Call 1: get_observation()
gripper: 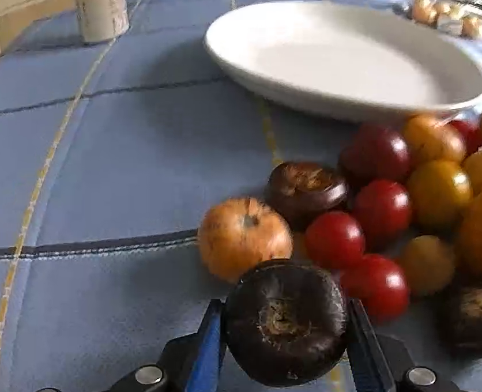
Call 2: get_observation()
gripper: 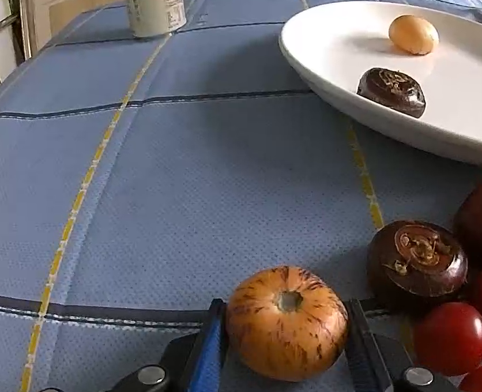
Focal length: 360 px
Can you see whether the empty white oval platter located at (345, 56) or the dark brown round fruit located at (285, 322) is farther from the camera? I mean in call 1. The empty white oval platter is further away.
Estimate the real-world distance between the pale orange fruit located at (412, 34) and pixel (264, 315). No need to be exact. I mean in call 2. Close to 272 mm.
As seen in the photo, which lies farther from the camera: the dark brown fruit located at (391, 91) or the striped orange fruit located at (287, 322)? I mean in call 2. The dark brown fruit is deeper.
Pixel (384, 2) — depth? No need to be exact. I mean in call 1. It's about 526 mm away.
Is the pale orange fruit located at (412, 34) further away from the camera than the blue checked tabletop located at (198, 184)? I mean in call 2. yes
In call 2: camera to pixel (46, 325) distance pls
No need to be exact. Roughly 133 mm.
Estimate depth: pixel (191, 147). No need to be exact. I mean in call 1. Depth: 227 mm.
